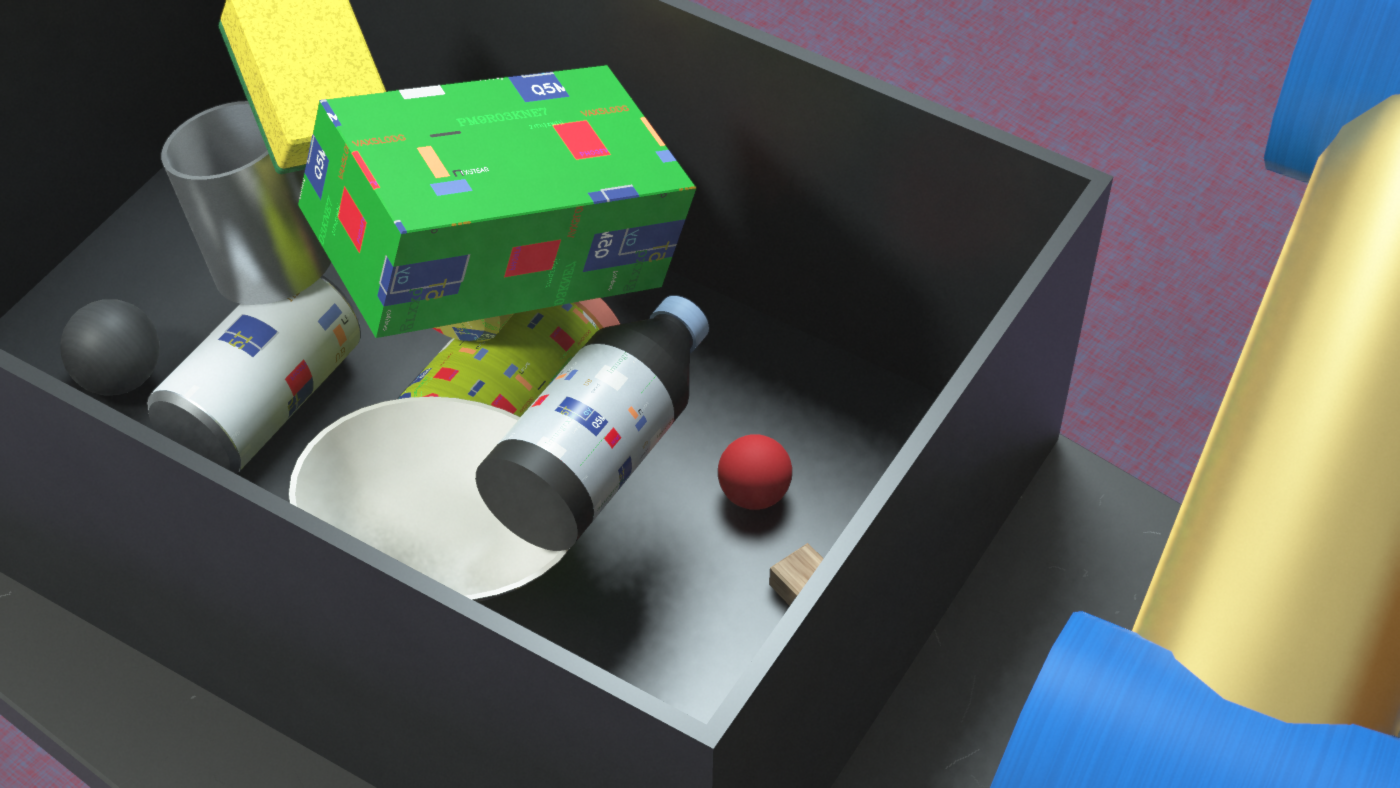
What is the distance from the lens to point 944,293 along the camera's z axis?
131.7 cm

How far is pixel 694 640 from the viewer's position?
4.165 ft

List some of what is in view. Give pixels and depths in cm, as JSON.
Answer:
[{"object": "bottle", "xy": [592, 426], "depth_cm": 116.6}, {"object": "bowl", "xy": [419, 491], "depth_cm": 124.1}]

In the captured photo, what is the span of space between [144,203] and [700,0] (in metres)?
1.600

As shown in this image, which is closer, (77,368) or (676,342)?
(676,342)

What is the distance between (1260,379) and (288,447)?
2.704 feet

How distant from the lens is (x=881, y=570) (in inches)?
43.70

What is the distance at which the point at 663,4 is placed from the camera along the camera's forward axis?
127.9 cm

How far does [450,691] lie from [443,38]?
48.5 cm

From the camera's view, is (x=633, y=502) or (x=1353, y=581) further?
(x=633, y=502)

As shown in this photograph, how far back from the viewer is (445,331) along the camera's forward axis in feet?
4.232

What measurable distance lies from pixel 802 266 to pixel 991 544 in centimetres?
20.0

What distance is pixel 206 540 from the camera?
1114mm

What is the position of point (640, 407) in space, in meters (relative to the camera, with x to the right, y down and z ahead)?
(-0.031, 0.007, 1.185)

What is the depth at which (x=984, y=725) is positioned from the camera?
1.241 m

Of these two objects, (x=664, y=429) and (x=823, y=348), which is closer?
(x=664, y=429)

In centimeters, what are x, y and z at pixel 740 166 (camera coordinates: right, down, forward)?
(2.3, -13.2, 133.8)

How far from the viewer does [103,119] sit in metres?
1.420
